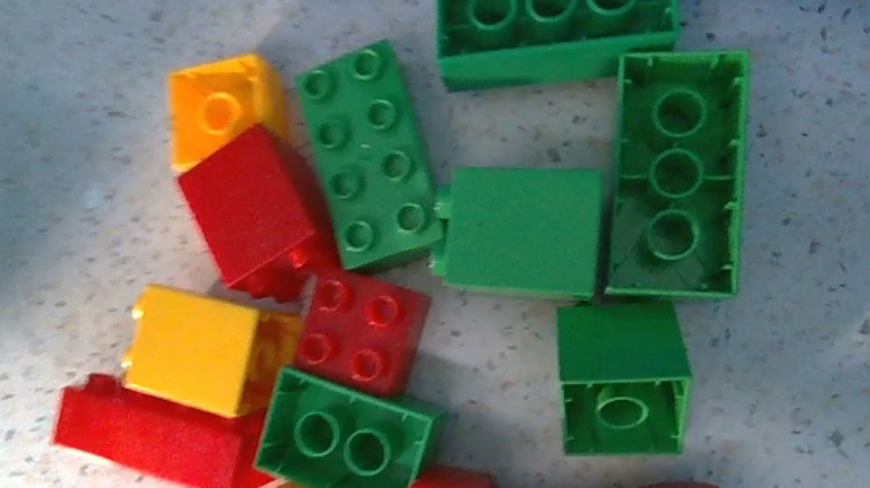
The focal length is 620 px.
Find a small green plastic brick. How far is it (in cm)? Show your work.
Pixel: (684, 99)
Opposite edges: (672, 295), (684, 52)
Size in pixels = √((684 - 672)² + (295 - 52)²) = 243 px
True size ≈ 6.3 cm
Depth = focal length · true size / size in pixels = 620 · 6.3 / 243 = 16.1 cm
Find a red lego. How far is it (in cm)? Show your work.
Pixel: (254, 197)
Opposite edges: (229, 142), (299, 295)
Size in pixels = √((299 - 229)² + (295 - 142)²) = 168 px
True size ≈ 5.0 cm
Depth = focal length · true size / size in pixels = 620 · 5.0 / 168 = 18.5 cm
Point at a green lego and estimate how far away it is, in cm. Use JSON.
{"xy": [533, 13], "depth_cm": 16.7}
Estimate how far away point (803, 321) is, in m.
0.170
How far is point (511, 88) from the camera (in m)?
0.192
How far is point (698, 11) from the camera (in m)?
0.180
